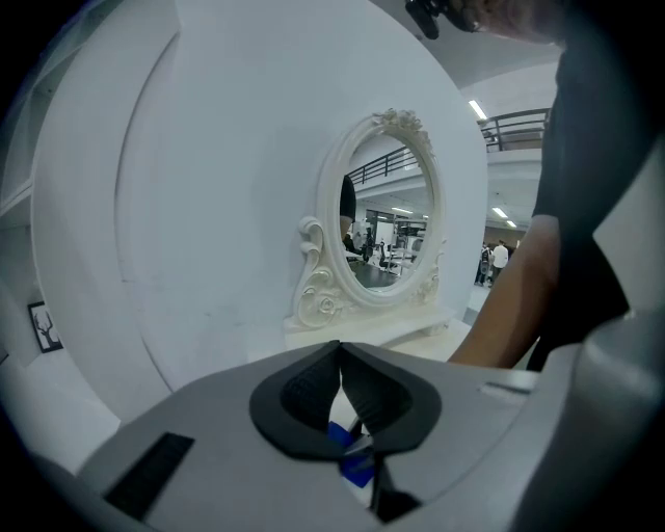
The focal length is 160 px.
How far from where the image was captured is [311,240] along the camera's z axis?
40.5 cm

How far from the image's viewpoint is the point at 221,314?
38.1 centimetres

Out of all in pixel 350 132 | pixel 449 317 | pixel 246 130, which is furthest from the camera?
pixel 449 317

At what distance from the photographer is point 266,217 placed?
1.224 feet

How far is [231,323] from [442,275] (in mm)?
909

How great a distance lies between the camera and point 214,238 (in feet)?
1.093

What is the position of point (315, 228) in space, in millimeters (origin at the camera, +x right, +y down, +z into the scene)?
(-50, -97, 385)

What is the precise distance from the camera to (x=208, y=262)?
339 millimetres

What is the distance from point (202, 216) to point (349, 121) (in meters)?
0.477

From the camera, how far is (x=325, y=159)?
377 millimetres

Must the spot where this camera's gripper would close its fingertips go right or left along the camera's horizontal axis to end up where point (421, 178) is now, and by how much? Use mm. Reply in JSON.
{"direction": "right", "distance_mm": 351}

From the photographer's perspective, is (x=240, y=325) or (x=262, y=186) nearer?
(x=262, y=186)

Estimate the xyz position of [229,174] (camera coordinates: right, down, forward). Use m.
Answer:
(-0.259, -0.227, 0.308)

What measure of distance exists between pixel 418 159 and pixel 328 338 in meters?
0.738

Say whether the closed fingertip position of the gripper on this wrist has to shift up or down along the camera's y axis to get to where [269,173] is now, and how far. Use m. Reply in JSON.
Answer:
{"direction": "up", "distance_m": 0.290}

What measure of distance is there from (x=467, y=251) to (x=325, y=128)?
1.012m

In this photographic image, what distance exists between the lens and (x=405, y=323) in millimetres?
548

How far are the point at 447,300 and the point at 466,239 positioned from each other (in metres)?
0.385

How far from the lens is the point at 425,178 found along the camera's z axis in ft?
1.820

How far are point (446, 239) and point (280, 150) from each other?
0.726 m

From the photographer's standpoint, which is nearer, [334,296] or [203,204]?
[203,204]

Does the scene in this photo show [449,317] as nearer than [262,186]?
No

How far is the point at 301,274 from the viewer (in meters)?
0.444

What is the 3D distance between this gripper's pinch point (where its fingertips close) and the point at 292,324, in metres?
0.376

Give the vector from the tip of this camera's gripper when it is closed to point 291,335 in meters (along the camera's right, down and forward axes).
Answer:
(-0.140, 0.152, 0.330)

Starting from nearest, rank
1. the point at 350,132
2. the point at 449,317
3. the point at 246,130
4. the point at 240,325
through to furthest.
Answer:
the point at 246,130 < the point at 350,132 < the point at 240,325 < the point at 449,317

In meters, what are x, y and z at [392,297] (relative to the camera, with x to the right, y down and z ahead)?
(0.215, 0.118, 0.569)
